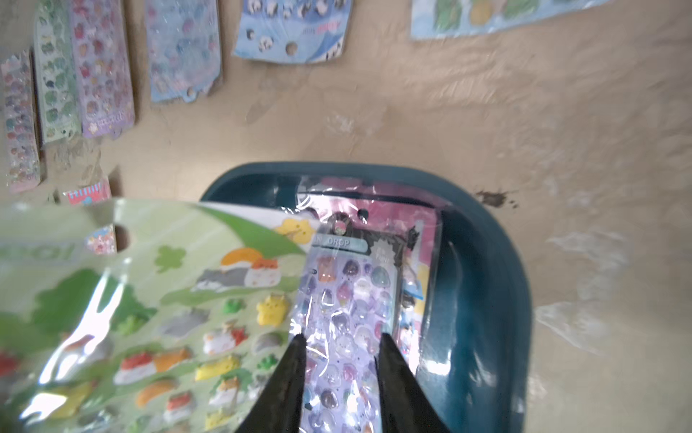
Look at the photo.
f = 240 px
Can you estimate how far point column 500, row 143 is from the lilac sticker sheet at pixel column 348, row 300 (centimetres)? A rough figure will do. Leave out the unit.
13
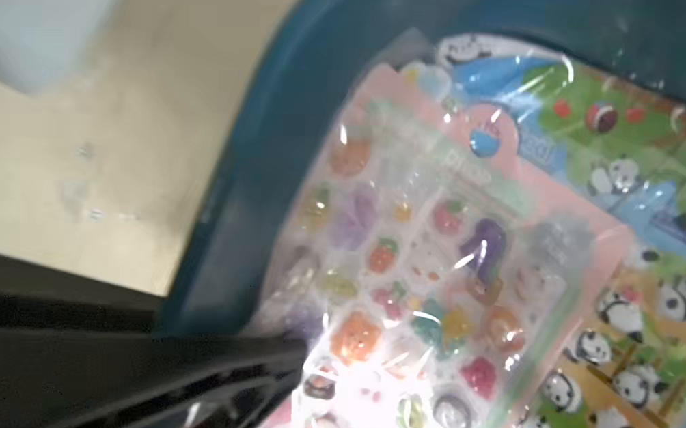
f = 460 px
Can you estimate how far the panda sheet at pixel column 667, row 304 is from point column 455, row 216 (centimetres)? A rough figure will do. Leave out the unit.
6
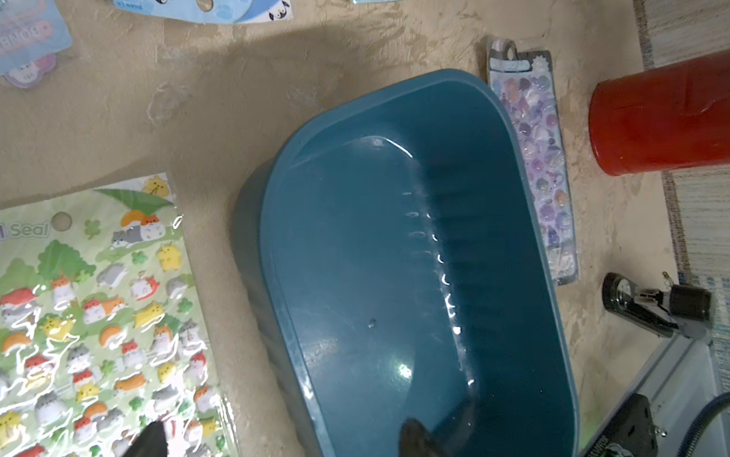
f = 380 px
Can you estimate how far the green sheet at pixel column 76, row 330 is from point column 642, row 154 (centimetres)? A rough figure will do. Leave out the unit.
46
